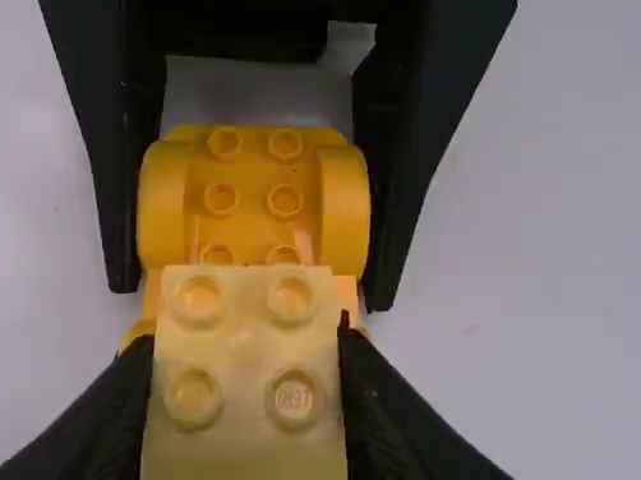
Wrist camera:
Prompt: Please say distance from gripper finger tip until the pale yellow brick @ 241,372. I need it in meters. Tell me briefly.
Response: 0.011 m, roughly.

